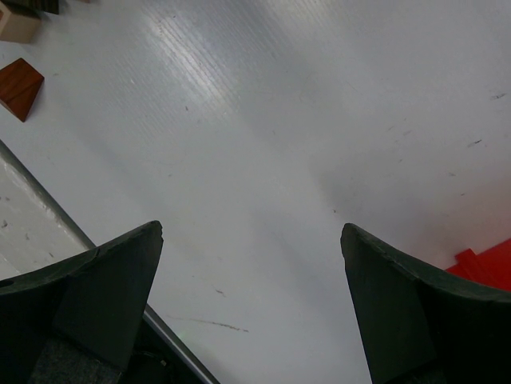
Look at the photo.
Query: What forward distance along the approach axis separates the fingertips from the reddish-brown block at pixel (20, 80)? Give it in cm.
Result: about 18.7 centimetres
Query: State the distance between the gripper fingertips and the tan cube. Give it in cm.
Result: about 29.2 centimetres
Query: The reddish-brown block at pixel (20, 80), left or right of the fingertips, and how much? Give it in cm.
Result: left 22.7 centimetres
